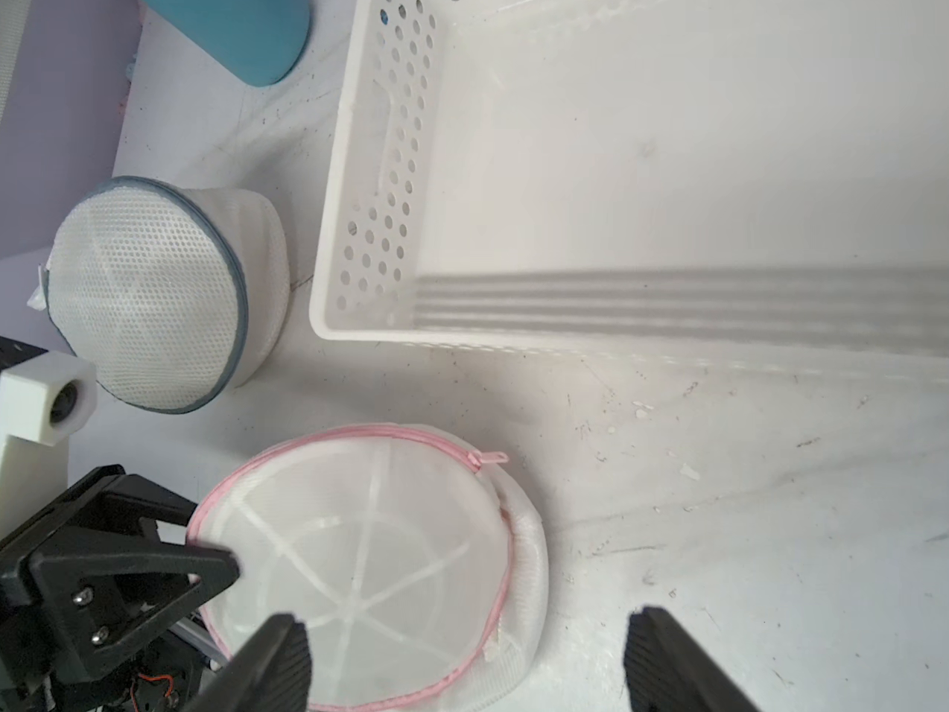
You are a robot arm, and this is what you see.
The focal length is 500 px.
Which direction along each gripper axis, and how far, to get the fingertips on the white basket at column 681, row 127 (centimeters)? Answer in JSON. Positive means left and down and forward.
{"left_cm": -12, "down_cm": -7, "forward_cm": 25}
